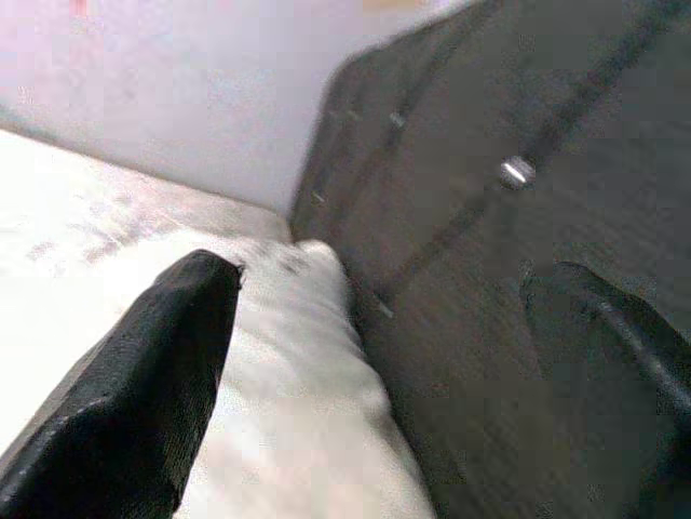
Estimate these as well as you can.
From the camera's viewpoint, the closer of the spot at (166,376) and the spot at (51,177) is the spot at (166,376).
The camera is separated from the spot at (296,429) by 0.240m.
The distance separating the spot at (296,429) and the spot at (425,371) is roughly 0.123m.
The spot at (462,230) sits 0.336m from the camera.
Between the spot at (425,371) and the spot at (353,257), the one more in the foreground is the spot at (425,371).
